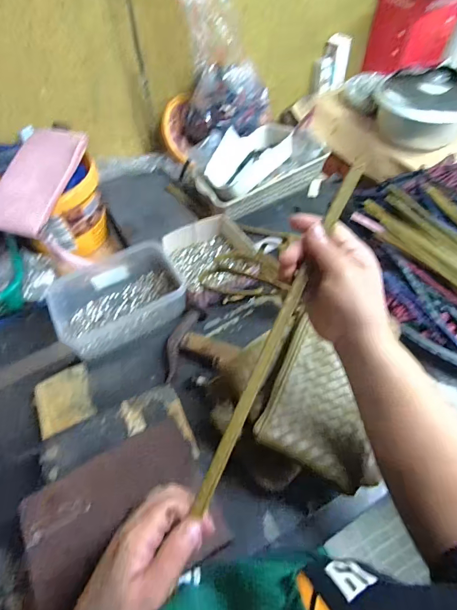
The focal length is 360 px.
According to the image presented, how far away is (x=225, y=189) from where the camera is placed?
0.663 meters

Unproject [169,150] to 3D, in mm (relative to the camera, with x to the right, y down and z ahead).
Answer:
(-135, -351, 768)

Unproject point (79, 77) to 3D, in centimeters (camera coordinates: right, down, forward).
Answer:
(-28.0, -42.7, 61.4)

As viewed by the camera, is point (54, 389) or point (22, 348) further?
point (22, 348)

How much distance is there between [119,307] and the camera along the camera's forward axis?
0.599m

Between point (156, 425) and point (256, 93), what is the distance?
68.7 cm

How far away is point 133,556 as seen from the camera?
0.258m

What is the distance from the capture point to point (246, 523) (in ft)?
1.374

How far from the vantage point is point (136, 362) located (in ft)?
1.739

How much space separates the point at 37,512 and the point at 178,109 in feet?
2.485

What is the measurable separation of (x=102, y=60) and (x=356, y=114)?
0.607 metres

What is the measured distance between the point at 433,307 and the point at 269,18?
0.716m

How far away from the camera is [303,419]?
1.233 ft

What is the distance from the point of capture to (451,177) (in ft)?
2.318

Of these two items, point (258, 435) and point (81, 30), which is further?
point (81, 30)

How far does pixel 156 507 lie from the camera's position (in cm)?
28.0

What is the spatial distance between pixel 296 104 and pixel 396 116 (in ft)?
0.881

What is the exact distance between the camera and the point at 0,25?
50.6 cm

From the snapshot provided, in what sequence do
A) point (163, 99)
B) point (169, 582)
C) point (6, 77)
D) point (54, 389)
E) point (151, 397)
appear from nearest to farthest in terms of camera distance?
point (169, 582) → point (151, 397) → point (54, 389) → point (6, 77) → point (163, 99)

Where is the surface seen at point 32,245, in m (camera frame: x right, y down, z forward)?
(-0.363, -0.112, 0.633)

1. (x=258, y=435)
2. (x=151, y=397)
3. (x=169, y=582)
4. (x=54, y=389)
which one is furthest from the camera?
(x=54, y=389)

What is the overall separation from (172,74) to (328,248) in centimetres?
67.2

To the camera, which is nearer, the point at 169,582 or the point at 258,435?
the point at 169,582
